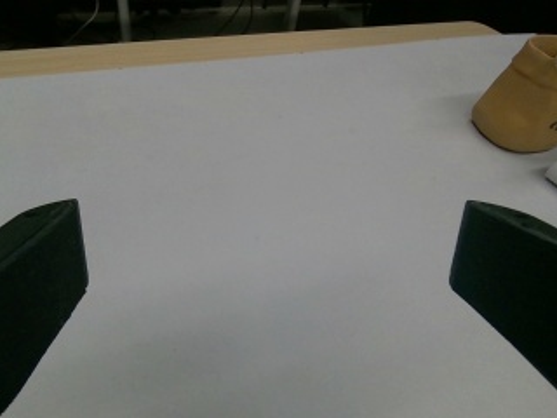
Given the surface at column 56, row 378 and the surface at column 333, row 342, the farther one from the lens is the surface at column 333, row 342.
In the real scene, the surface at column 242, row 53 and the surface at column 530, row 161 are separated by 0.313 m, point to point.
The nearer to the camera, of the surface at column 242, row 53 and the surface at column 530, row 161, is the surface at column 530, row 161.
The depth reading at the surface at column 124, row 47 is 0.413 m.
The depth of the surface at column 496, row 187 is 0.320 m.
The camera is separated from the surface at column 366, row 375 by 0.194 m.
